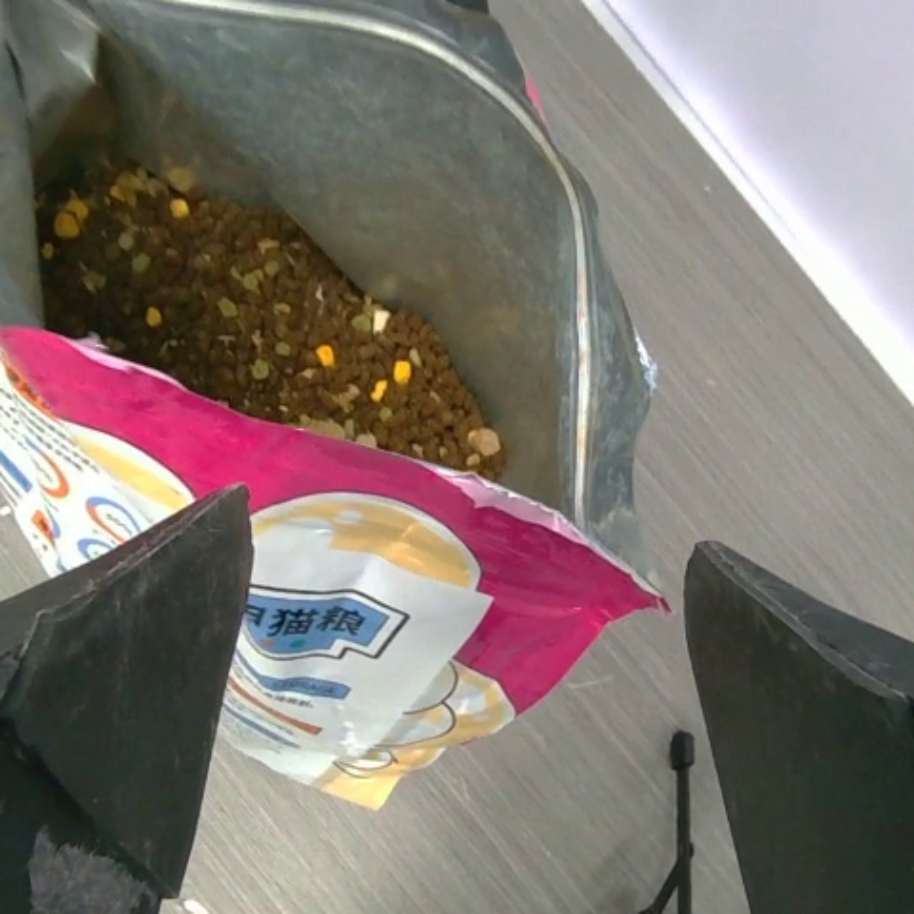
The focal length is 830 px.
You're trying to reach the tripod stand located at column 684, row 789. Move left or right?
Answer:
right
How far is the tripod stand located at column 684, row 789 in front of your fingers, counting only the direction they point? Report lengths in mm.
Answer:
about 71 millimetres
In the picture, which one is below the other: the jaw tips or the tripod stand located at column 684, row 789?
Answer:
the tripod stand located at column 684, row 789
